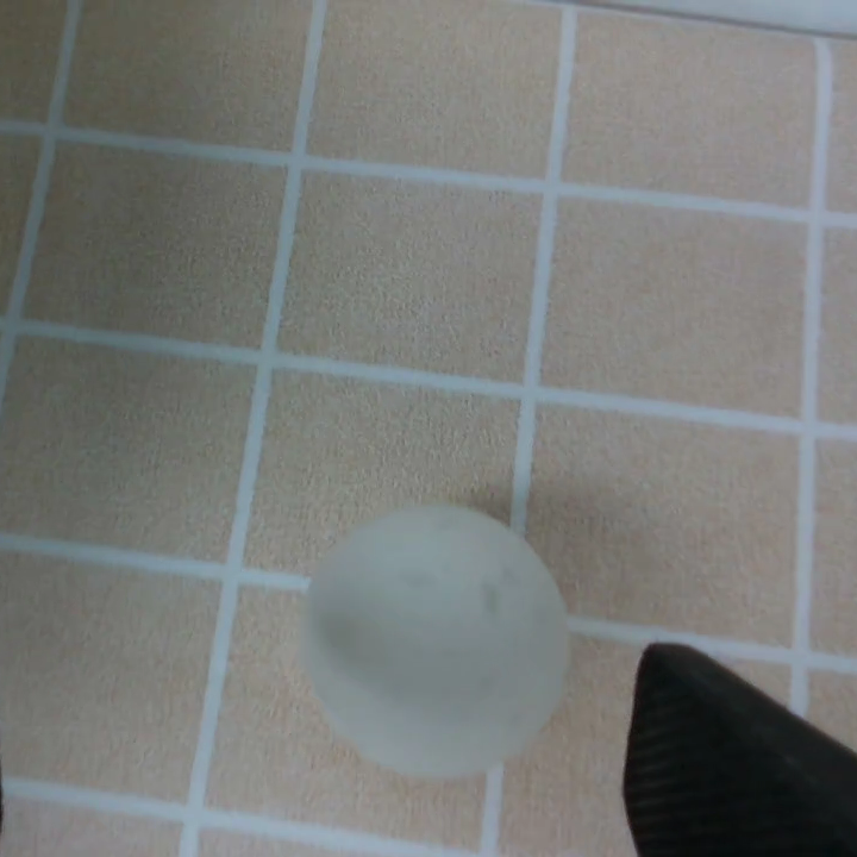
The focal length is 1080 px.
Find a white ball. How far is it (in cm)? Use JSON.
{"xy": [437, 638], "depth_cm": 14.7}
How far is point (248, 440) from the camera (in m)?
0.194
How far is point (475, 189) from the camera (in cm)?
20.4
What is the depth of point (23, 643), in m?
0.187
